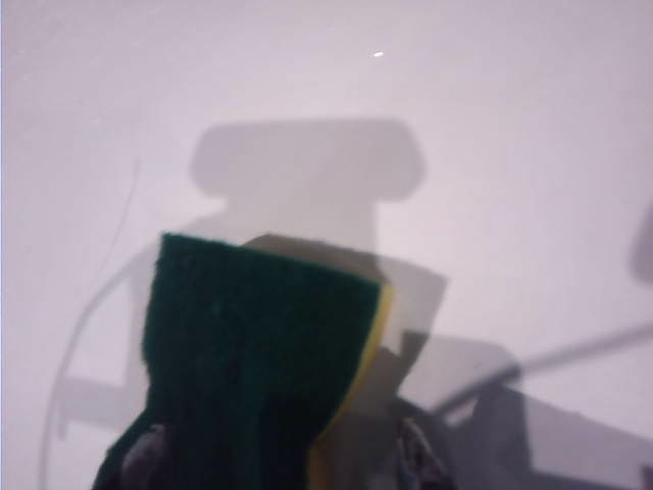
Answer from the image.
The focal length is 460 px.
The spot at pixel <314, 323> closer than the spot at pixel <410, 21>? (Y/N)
Y

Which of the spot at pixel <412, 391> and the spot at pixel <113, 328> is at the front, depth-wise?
the spot at pixel <412, 391>

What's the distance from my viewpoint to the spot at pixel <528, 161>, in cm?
13.1 centimetres

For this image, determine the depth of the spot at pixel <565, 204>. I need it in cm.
12.5 centimetres

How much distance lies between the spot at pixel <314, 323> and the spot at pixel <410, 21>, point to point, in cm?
10.4 centimetres

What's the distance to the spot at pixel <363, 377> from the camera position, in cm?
13.6 centimetres

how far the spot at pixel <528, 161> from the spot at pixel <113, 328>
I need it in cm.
15.8 centimetres

